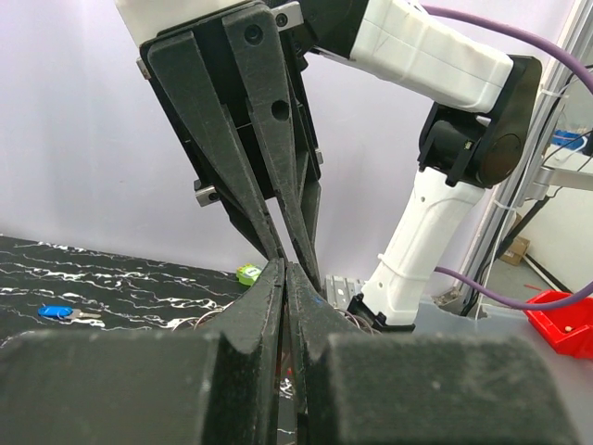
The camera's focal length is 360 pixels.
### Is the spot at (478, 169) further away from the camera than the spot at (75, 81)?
no

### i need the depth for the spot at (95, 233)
0.778m

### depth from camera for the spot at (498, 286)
2.477m

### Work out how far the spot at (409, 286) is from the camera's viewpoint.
0.445m

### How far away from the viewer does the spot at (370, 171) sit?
0.703m

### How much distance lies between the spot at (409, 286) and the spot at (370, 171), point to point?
0.315m

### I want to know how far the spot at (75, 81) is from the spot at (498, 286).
2.672m

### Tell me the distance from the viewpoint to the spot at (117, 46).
0.629m

